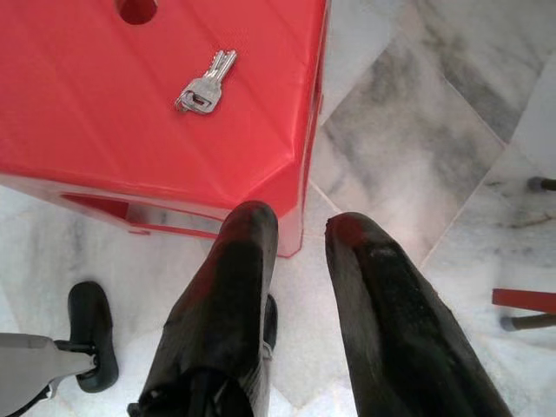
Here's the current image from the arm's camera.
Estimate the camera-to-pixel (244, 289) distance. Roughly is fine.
Roughly 63 millimeters.
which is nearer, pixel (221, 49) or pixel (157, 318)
Pixel (221, 49).
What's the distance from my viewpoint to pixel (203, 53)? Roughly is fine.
Roughly 249 millimeters.
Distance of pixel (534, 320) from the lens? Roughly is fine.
Roughly 580 millimeters.
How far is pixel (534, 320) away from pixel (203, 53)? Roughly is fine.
Roughly 657 millimeters.
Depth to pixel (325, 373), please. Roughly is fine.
Roughly 634 millimeters.
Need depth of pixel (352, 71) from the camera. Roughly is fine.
Roughly 707 millimeters.
